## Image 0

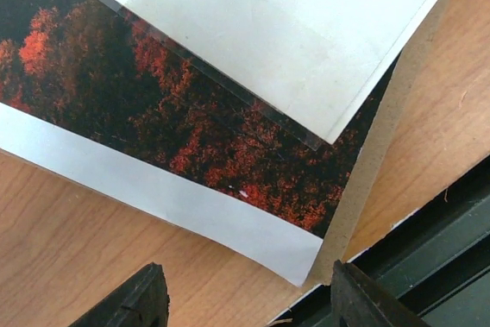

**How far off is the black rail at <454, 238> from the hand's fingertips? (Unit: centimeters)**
6.3 cm

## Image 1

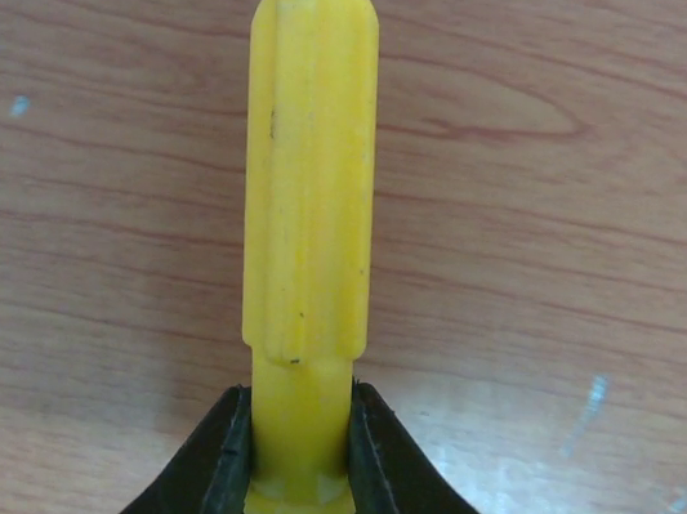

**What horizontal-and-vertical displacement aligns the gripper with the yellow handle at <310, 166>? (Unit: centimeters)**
Right: 0.2 cm, up: 5.0 cm

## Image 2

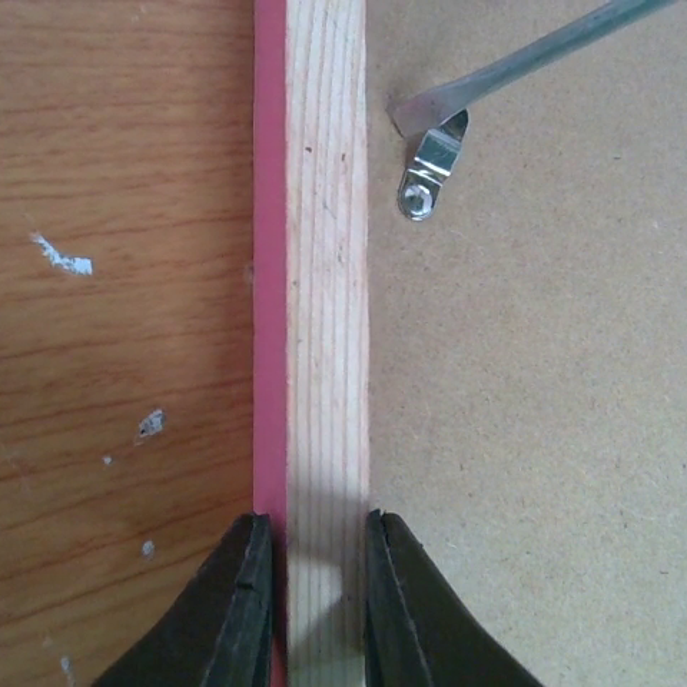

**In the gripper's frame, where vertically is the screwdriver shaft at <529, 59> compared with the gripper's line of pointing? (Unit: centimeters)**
Up: 7.7 cm

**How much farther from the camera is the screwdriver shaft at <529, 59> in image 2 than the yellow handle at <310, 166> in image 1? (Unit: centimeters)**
4.4 cm

